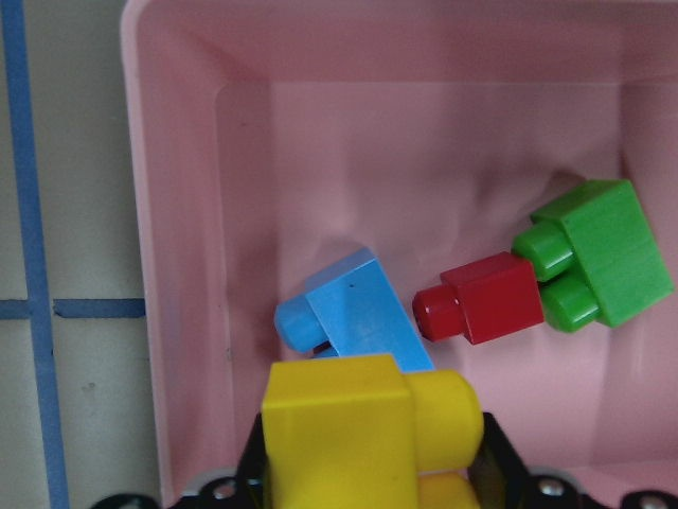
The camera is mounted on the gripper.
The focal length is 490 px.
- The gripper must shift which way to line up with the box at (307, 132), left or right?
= left
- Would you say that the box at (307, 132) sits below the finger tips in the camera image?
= no
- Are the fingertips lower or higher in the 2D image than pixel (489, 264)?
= lower
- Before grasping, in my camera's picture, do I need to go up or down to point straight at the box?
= up
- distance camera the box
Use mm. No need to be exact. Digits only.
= 243
